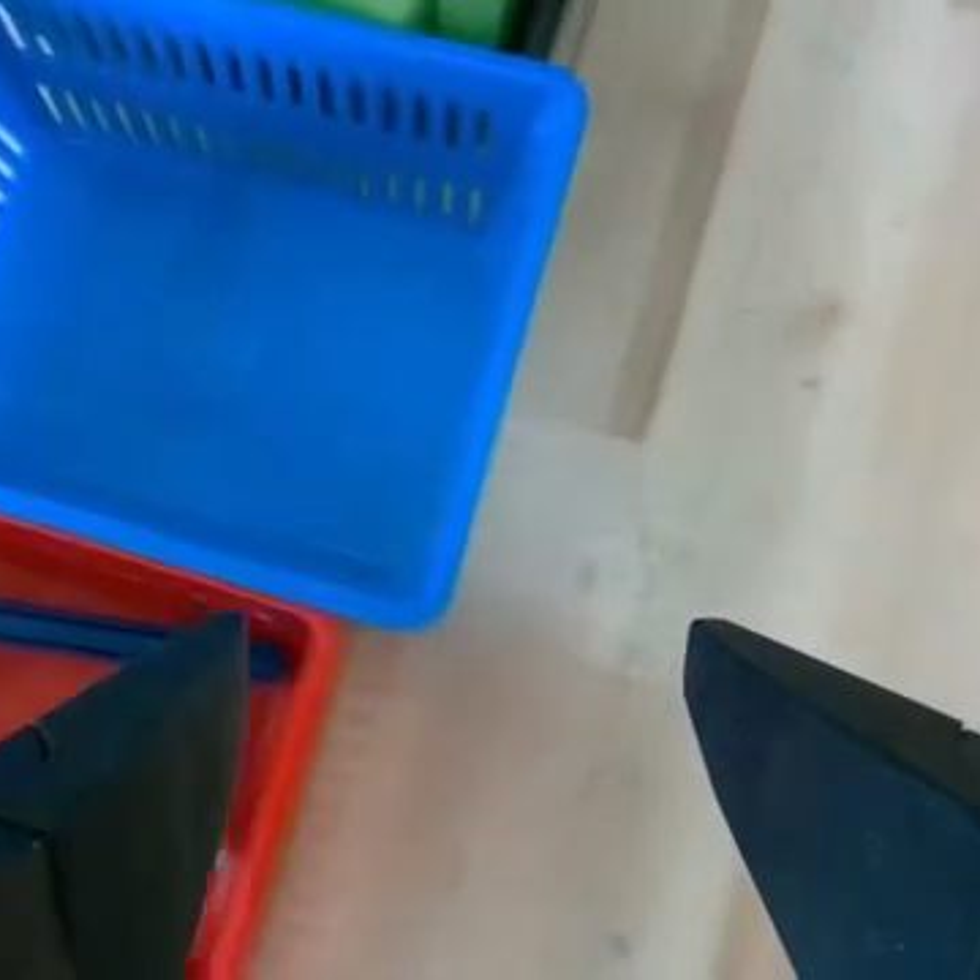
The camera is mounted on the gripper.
<question>Can you see if the blue basket @ (129, 308) is left of the fingertips? (Y/N)</question>
<answer>Y</answer>
<question>how far do the fingers have to go forward to get to the blue basket @ (129, 308)
[cm] Round it.</question>
<answer>13 centimeters</answer>
